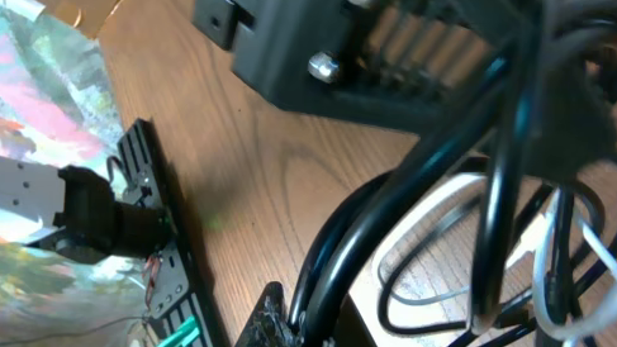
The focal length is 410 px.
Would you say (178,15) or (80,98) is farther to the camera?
(80,98)

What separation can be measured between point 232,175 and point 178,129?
14.6 cm

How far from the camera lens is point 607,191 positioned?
0.910 ft

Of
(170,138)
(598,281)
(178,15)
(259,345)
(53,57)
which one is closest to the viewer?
(259,345)

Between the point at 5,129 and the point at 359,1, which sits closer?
the point at 359,1

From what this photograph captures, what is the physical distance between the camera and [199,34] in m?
0.612

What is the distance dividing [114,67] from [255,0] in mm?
764

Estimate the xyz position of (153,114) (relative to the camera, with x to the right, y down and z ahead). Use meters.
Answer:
(-0.240, -0.091, 0.630)

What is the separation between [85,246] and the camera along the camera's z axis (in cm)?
39.7

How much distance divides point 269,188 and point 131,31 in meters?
0.502

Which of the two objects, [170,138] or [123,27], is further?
[123,27]

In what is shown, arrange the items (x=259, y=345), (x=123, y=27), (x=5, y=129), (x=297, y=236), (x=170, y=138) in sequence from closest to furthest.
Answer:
(x=259, y=345) → (x=297, y=236) → (x=170, y=138) → (x=123, y=27) → (x=5, y=129)

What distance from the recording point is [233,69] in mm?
108

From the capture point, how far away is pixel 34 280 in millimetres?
1312

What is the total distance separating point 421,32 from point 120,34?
2.679ft

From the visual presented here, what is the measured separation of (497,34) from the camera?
8.0cm

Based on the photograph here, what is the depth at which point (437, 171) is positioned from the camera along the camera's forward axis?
8.0 centimetres

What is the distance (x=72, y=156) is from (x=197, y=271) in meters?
0.778

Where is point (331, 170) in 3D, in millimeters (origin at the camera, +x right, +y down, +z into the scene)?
(22, -3, 410)

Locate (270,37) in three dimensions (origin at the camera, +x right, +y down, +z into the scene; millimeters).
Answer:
(-9, -31, 95)

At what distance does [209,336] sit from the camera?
0.418 m

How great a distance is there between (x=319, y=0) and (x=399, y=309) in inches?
11.74

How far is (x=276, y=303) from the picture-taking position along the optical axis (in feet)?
0.277
